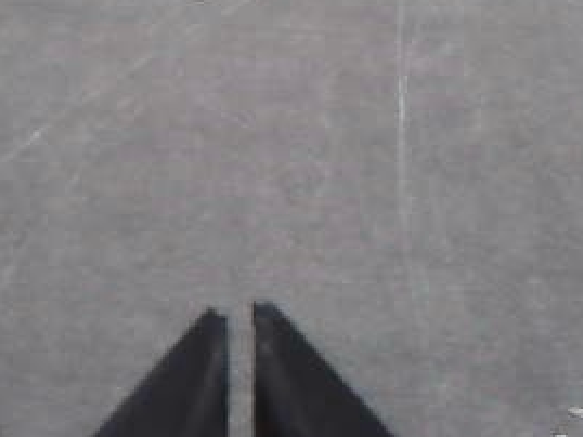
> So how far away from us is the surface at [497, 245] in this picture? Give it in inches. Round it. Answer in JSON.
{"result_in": 13}
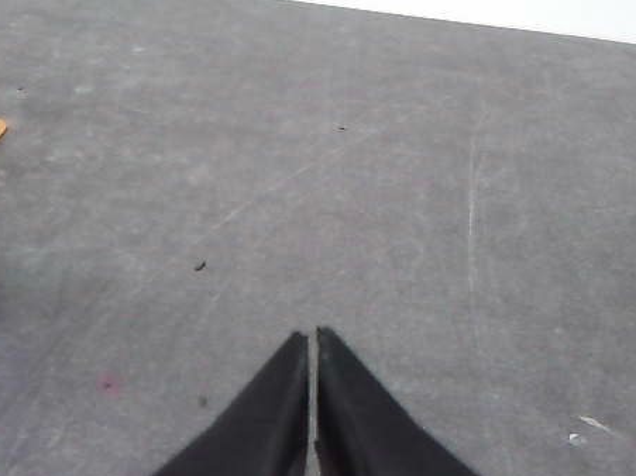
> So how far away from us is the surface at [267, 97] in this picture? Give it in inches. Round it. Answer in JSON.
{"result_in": 19}
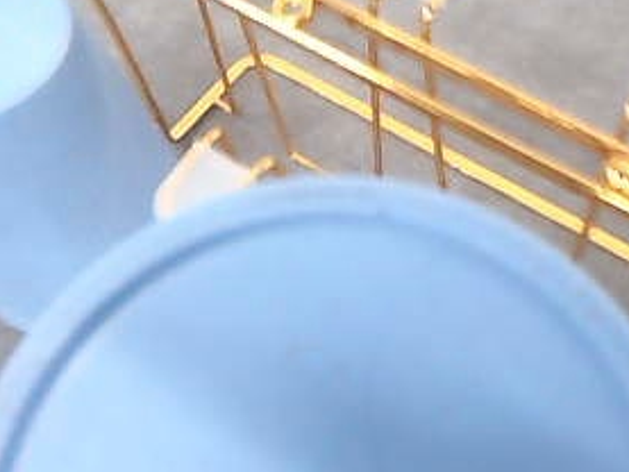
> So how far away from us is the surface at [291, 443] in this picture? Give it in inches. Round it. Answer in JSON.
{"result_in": 3}
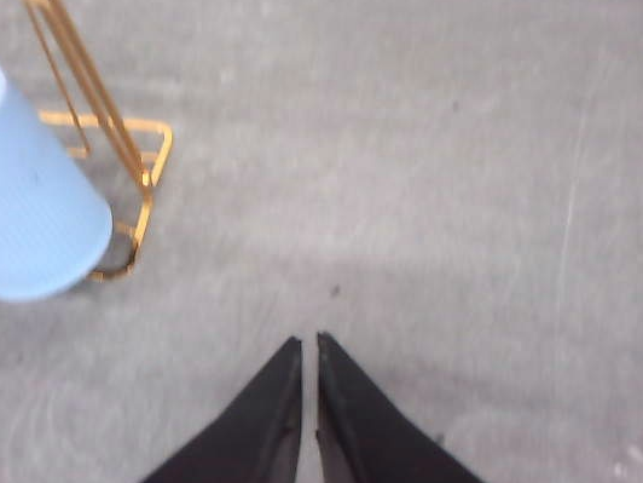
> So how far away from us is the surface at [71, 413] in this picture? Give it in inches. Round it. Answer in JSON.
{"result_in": 12}
